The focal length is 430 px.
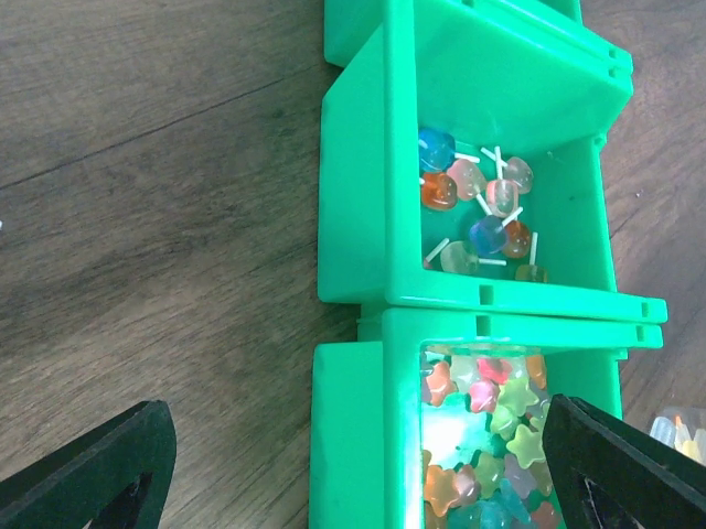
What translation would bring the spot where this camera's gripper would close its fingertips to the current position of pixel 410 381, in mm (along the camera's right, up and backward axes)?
(14, 3, -26)

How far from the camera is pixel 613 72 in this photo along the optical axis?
203mm

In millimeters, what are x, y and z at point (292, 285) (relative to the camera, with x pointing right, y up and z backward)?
(-29, -8, -193)

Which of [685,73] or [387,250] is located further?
[685,73]

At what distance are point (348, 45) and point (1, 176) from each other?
0.151 meters

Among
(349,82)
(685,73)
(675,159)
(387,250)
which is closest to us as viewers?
(387,250)

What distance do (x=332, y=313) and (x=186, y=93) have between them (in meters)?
0.115

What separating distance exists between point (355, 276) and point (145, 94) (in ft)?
0.377

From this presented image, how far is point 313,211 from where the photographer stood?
0.204 meters

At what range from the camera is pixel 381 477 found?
131mm

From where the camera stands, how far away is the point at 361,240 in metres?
0.157

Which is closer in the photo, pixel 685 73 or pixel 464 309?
pixel 464 309

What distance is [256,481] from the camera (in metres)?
0.172

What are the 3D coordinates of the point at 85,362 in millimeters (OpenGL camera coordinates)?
(-96, -33, -150)

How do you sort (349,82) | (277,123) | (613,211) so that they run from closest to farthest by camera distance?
(349,82) < (277,123) < (613,211)

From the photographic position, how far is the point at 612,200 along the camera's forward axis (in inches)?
12.97

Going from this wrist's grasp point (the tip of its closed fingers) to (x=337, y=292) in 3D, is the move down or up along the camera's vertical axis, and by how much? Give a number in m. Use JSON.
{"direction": "up", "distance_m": 0.025}

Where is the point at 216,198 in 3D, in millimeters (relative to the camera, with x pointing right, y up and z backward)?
(-60, 29, -183)

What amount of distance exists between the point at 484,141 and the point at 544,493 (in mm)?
197

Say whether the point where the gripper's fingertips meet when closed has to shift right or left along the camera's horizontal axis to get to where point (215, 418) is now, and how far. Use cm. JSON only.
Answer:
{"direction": "left", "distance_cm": 5.6}

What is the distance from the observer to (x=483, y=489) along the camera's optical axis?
0.214 m

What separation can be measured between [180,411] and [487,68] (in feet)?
0.637

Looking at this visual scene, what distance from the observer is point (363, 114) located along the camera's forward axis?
164 mm

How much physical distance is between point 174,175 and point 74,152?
35 mm

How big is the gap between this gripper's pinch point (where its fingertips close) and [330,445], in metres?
0.078

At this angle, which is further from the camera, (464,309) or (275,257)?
(275,257)

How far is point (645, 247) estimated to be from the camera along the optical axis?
34.1 centimetres
